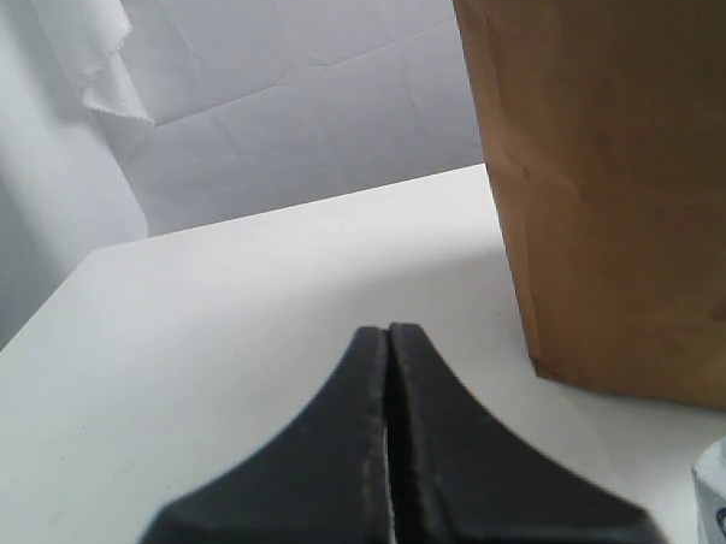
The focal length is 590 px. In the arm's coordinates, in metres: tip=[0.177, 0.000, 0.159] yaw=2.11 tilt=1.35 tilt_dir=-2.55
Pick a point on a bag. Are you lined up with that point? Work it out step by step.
Bag: pixel (621, 87)
Where the gripper would land if lowered vertically: below the image
Error right in the image ≈ 0.091 m
Error up in the image ≈ 0.141 m
Image right, in the arm's axes = (cos(yaw), sin(yaw)) = (cos(2.11), sin(2.11)) = (-0.513, 0.858)
Image up, in the arm's axes = (-sin(yaw), cos(yaw)) = (-0.858, -0.513)
Move = error right * image right + error up * image up = 0.091 * (-0.513, 0.858) + 0.141 * (-0.858, -0.513) = (-0.168, 0.006) m
Target = tip + move = (0.177, 0.000) + (-0.168, 0.006) = (0.009, 0.006) m
Distance to move = sqrt((-0.168)^2 + 0.006^2) = 0.168 m
Lined up (within 0.02 m)? 0.168 >= 0.02, so no
